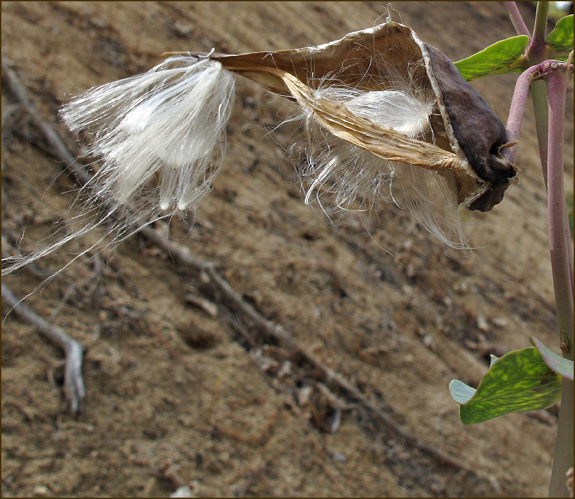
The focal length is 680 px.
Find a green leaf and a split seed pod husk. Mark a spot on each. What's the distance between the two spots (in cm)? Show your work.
Green leaf: pixel (508, 388), depth ~ 16.4 cm
Split seed pod husk: pixel (392, 72), depth ~ 17.2 cm
Gap across the image ~ 8.3 cm
Depth gap = 17.2 - 16.4 = 0.8 cm
Total distance = sqrt(gap across the image**2 + depth gap**2) = sqrt(8.3**2 + 0.8**2) = 8.3 cm
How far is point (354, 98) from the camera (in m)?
0.177
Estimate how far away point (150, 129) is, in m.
0.201
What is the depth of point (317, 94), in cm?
17.1
